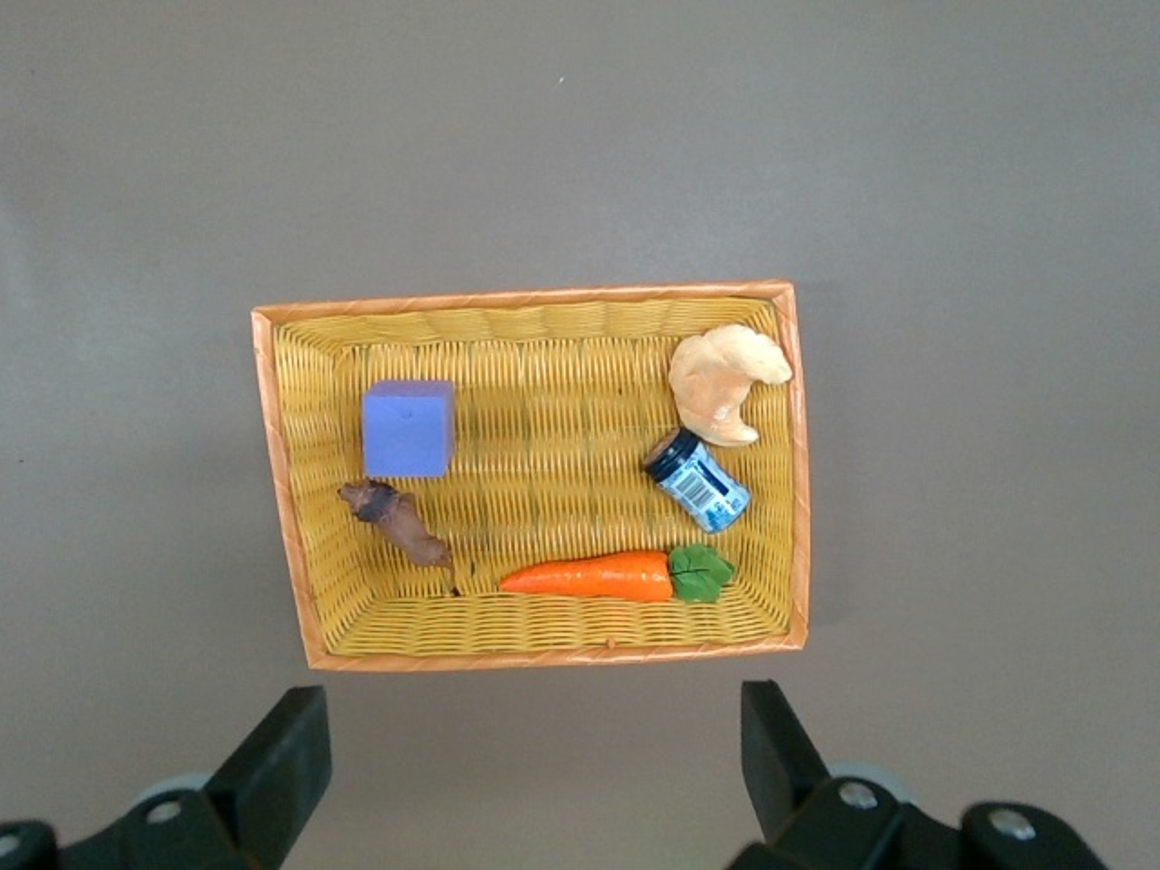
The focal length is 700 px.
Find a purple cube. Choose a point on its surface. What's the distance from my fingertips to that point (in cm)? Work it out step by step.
Where the fingertips would meet: pixel (537, 693), depth ≈ 16.4 cm
Purple cube: pixel (408, 415), depth ≈ 51.1 cm
Forward = object depth - fingertip depth = 51.1 - 16.4 = 34.7 cm
Right of the fingertips ≈ -11.7 cm
Down from the fingertips ≈ -7.6 cm
Distance = √(forward² + right² + down²) = √(34.7² + (-11.7)² + (-7.6)²) = 37.4 cm
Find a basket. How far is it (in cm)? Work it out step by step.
Pixel: (557, 372)
Edge pixels: (276, 493), (806, 464)
Span in pixels = √((806 - 276)² + (493 - 464)²) = 531 px
True span ≈ 39.1 cm
Depth = focal length × true span / span in pixels = 700 × 39.1 / 531 = 51.5 cm
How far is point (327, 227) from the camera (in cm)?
55.6
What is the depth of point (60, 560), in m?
0.599
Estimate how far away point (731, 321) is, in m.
0.532
